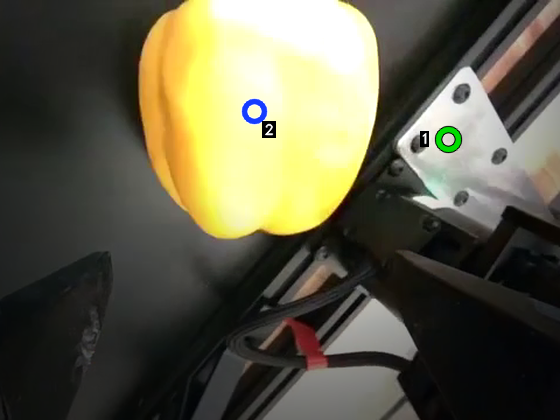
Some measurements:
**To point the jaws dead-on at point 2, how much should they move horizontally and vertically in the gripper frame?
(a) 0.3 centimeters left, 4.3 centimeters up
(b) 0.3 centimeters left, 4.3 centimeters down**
(a)

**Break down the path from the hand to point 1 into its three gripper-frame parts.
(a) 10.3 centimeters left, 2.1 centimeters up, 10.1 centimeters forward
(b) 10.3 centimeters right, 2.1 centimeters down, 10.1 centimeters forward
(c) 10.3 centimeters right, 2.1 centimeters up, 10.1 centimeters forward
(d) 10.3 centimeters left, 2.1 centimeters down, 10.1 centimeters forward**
(c)

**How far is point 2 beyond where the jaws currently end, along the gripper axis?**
1.8 centimeters.

